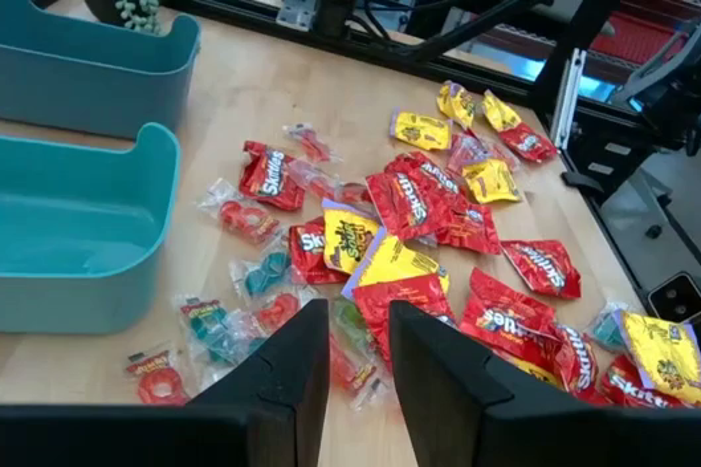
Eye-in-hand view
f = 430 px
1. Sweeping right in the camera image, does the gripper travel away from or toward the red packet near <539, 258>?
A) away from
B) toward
B)
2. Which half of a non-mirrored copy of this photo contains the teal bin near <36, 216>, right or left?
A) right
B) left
B)
